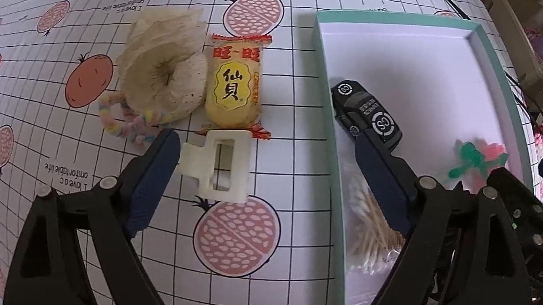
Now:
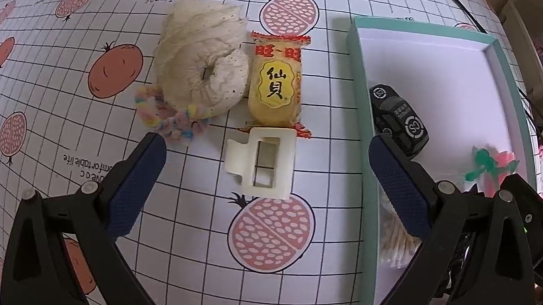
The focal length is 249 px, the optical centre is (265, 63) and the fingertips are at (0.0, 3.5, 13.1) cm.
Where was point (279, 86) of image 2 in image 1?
[235, 87]
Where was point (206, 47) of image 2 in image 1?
[165, 52]
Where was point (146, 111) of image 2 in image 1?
[108, 118]
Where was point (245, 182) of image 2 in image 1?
[202, 185]
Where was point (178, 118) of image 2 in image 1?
[136, 123]
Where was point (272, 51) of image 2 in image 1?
[229, 53]
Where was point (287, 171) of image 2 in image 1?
[242, 173]
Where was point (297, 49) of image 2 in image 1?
[256, 49]
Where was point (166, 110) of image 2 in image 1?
[132, 116]
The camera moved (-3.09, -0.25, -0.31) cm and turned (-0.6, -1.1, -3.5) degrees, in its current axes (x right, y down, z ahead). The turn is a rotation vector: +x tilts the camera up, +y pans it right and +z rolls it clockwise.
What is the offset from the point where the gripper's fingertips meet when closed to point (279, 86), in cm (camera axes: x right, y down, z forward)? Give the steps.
In image 1: (235, 87)
Lens distortion: small
With the camera's turn undone = (235, 87) rotated by (0.6, 1.1, 3.5) degrees = (239, 83)
Shift in x = 239 - 279 = -40 px
Pixels from centre = 239 - 265 = -26 px
Depth = (focal length × move right - pixels from centre × move ahead) / shift = (249 × (-3.09) - (-26) × (-0.31)) / (-40) = (-769.41 - 8.06) / (-40) = -777.47 / (-40) = 19.4 cm
Right of the camera = (x - centre x) × depth / focal length = (279 - 265) × 19.4 / 249 = 1.1 cm
Down from the camera = (y - centre y) × depth / focal length = (86 - 63) × 19.4 / 249 = 1.8 cm
From the fingertips = (right, down, depth) - fingertips = (1.1, 1.8, 19.4) - (0.0, 3.5, 13.1) = (1.1, -1.7, 6.3) cm
Between the fingers? no
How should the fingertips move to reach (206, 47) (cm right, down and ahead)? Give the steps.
In image 1: (165, 52)
Lens distortion: too large to triangulate
Depth ≈ 20.2 cm
Right of the camera ≈ -4.9 cm
Down from the camera ≈ -1.4 cm
From the fingertips = (right, down, depth) - fingertips = (-4.9, -1.4, 20.2) - (0.0, 3.5, 13.1) = (-4.9, -4.9, 7.1) cm
Between the fingers? no
